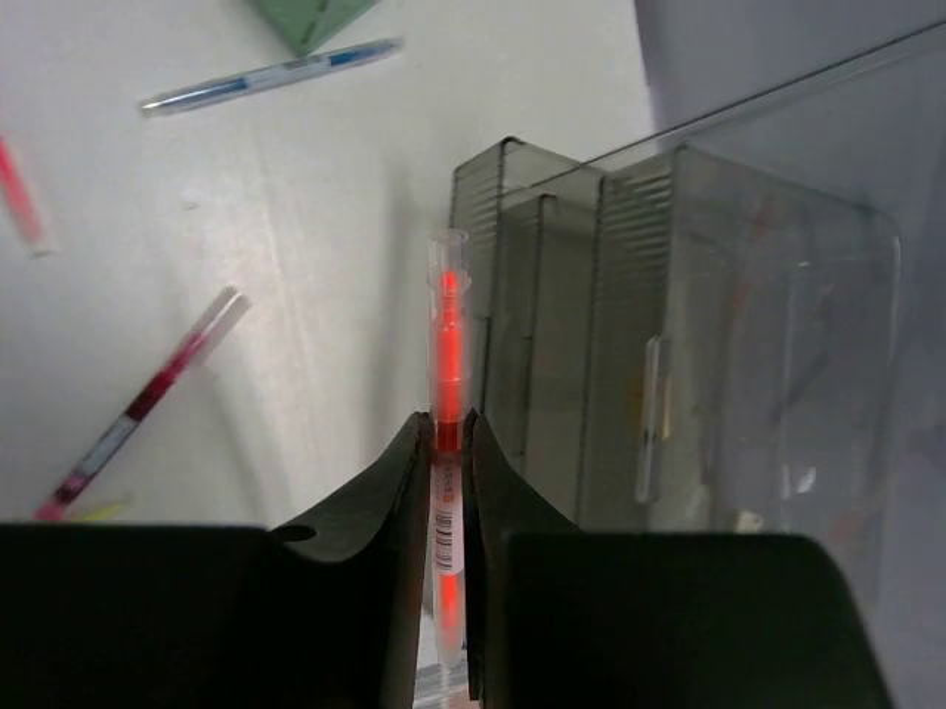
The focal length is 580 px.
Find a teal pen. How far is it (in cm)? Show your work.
Position in the image: (260, 80)
Edges: (140, 110), (402, 43)
Apparent size = √((402 − 140)² + (110 − 43)²) = 270 px
Actual size ≈ 15.4 cm
Distance = focal length × actual size / apparent size = 580 × 15.4 / 270 = 33.1 cm
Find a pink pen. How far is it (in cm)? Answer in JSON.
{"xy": [231, 303], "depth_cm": 31.0}
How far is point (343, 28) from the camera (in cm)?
33.4
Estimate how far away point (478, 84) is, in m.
0.380
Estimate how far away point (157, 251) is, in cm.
29.2
